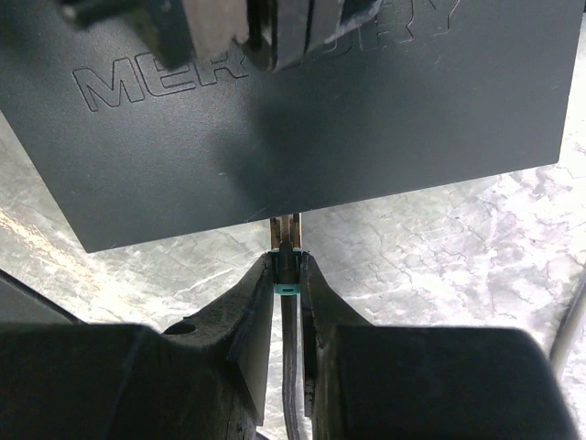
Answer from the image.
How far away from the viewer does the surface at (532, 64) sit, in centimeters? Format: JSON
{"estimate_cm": 10.6}
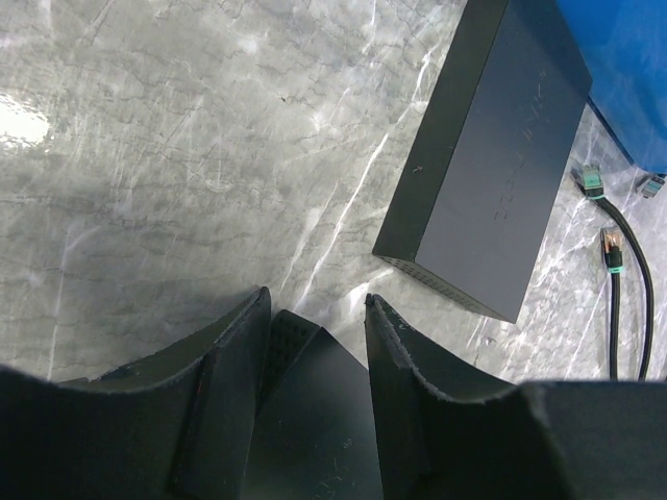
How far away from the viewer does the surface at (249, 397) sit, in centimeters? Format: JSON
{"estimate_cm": 11.9}
